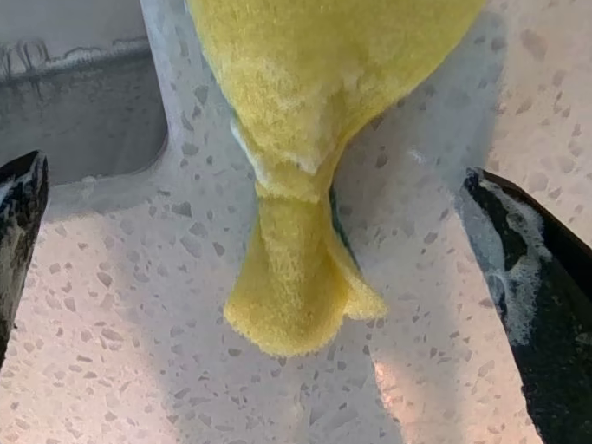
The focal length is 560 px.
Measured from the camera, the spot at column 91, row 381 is 0.151 meters away.
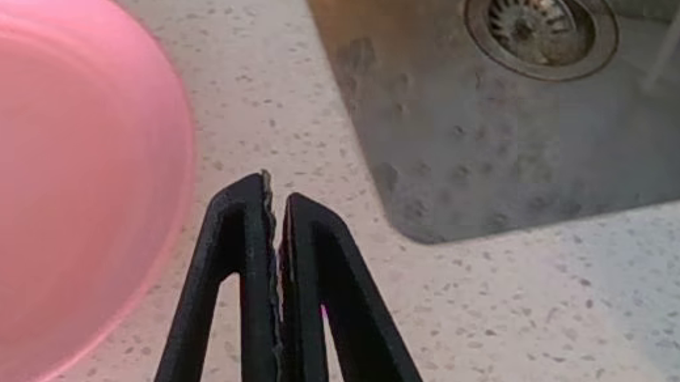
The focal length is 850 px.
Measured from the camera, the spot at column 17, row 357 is 0.261 meters away.
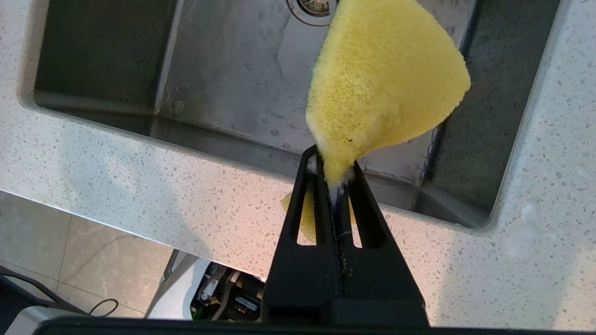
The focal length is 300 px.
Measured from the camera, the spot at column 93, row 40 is 0.395 meters away.
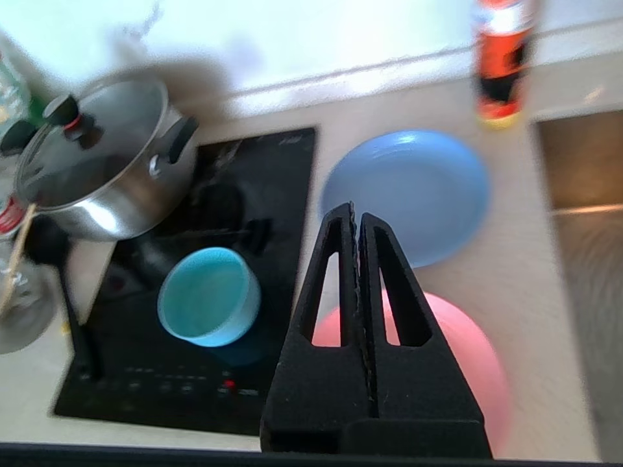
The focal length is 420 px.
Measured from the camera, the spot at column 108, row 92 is 0.660 meters away.
